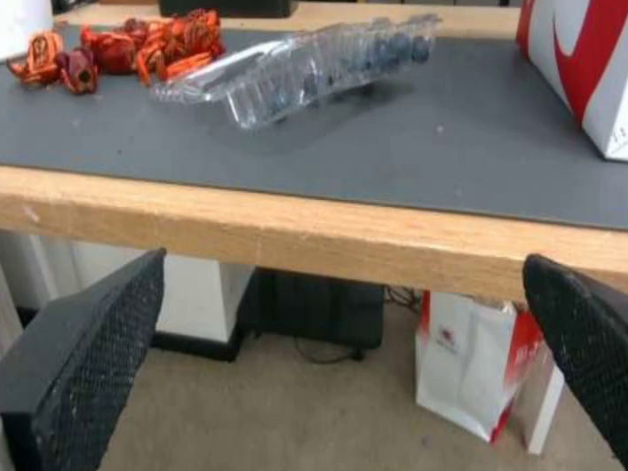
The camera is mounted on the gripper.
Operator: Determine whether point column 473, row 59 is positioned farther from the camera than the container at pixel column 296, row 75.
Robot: Yes.
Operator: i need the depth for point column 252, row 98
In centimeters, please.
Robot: 35.2 cm.
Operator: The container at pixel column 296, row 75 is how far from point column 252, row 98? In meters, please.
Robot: 0.042 m.
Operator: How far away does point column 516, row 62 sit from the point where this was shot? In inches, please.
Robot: 19.5 in.
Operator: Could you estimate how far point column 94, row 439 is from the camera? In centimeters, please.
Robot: 8.2 cm.
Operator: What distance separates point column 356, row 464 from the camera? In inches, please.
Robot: 41.8 in.
